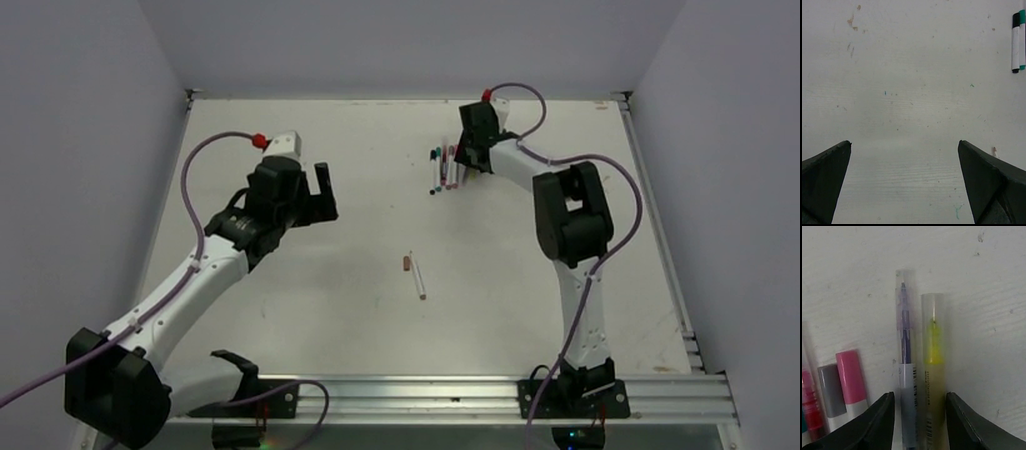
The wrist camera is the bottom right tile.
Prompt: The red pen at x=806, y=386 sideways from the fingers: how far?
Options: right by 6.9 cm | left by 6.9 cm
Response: left by 6.9 cm

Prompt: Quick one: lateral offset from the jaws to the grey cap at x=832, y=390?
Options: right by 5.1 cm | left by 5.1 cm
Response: left by 5.1 cm

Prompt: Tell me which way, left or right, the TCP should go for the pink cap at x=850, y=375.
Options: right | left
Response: left

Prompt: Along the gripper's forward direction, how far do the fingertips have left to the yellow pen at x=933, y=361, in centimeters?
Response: 1.0 cm

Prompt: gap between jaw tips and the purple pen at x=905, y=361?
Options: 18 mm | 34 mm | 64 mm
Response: 18 mm

